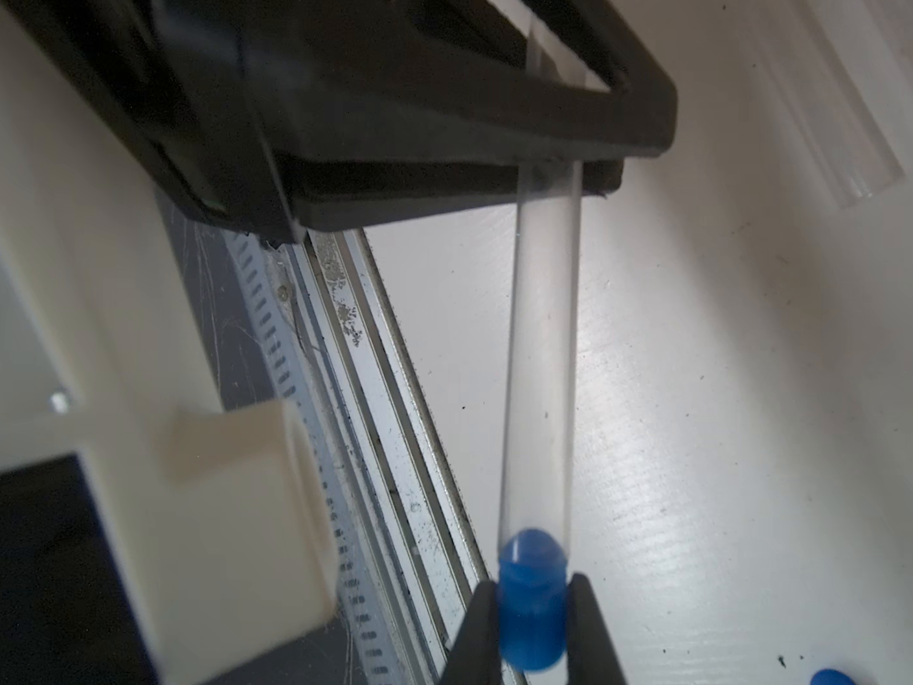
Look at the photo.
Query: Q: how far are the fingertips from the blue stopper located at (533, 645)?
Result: 1.2 cm
